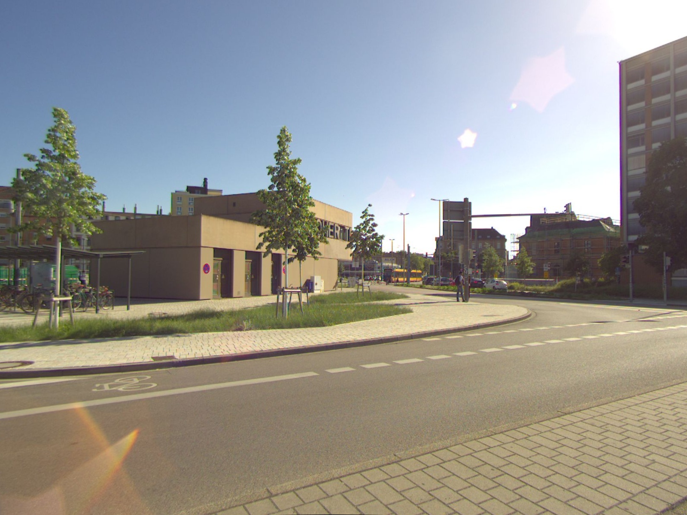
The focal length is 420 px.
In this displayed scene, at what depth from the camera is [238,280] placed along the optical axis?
86.1ft

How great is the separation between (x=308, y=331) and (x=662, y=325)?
32.5 feet

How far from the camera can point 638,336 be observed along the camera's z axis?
963 cm

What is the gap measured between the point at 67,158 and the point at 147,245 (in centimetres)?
1355

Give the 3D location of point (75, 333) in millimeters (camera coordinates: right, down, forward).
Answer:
(-6645, 1815, 10335)

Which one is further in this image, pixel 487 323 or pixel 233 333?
pixel 487 323

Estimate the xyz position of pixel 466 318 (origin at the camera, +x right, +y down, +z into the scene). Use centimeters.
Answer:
(379, 181, 1313)

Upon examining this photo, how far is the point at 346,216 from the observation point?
42.4 meters

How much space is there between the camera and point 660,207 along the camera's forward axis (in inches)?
1767

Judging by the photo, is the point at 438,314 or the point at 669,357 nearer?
the point at 669,357

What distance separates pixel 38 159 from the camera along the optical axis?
35.6 ft

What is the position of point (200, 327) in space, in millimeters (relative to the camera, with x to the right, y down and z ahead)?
(-3891, 1818, 11376)

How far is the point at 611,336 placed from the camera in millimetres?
9662

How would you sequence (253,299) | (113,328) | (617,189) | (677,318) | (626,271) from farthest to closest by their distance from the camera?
(617,189)
(626,271)
(253,299)
(677,318)
(113,328)

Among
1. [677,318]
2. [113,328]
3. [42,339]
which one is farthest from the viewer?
[677,318]

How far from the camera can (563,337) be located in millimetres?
9705

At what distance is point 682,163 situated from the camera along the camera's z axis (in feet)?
141

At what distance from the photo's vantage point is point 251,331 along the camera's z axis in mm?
10542

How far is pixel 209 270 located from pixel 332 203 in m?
17.7

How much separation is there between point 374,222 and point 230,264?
365 inches

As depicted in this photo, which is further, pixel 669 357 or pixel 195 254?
pixel 195 254

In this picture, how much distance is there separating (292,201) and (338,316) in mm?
3907

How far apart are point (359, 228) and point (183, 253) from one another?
10339 millimetres
